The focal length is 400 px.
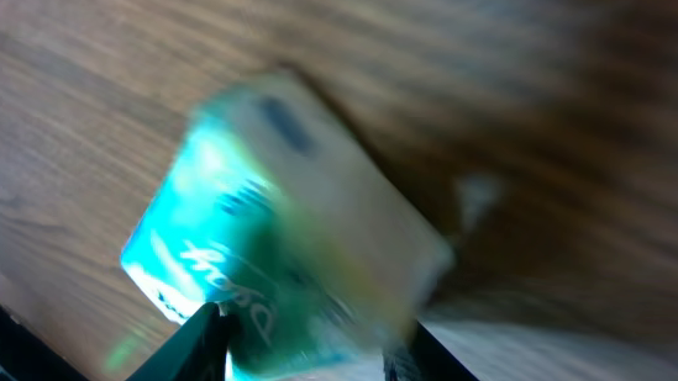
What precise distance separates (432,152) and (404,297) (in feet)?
0.09

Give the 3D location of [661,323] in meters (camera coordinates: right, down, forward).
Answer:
(0.056, 0.023, 0.073)

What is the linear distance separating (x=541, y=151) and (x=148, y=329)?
0.629 feet

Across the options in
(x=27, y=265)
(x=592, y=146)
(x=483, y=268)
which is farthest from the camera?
(x=27, y=265)

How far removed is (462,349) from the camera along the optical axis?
0.10 m

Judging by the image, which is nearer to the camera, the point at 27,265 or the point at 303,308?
the point at 303,308

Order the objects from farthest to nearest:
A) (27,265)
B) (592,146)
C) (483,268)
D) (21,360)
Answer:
1. (21,360)
2. (27,265)
3. (483,268)
4. (592,146)

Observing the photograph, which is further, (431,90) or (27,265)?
(27,265)

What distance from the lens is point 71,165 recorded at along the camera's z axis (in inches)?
5.63

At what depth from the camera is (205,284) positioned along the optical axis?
8.4cm

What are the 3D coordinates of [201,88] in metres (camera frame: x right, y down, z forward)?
(-0.032, -0.024, 0.092)

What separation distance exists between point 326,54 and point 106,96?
0.245 ft

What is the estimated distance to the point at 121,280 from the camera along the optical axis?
0.579ft

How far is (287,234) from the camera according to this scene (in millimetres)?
75

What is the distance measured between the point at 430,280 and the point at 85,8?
10.8 cm

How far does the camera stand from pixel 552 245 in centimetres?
7.4

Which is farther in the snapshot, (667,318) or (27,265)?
(27,265)

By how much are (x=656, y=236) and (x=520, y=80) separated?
0.03 m

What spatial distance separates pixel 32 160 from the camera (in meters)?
0.16

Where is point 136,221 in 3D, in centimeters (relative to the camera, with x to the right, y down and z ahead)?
(-7.3, 1.1, 14.1)

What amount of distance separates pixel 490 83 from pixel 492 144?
11 mm

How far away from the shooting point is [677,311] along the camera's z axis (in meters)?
0.07

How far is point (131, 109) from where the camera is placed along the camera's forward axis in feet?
0.35
